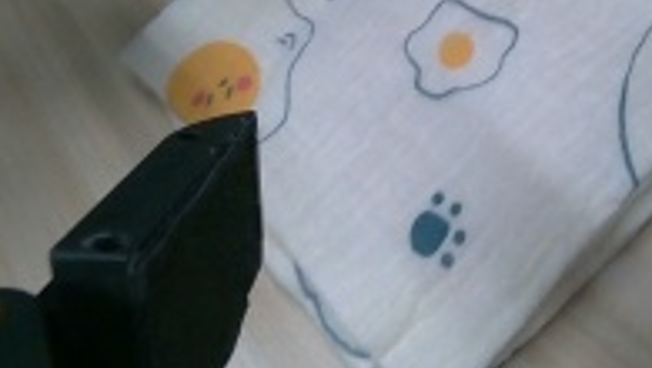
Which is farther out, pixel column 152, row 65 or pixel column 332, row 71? pixel column 152, row 65
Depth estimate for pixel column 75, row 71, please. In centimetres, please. 27.1 centimetres
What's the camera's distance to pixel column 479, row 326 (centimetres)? 15.9 centimetres
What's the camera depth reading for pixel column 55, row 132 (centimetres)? 26.2 centimetres
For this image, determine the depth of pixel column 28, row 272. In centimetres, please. 24.3 centimetres
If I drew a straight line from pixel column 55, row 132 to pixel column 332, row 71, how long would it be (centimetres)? 11.1 centimetres
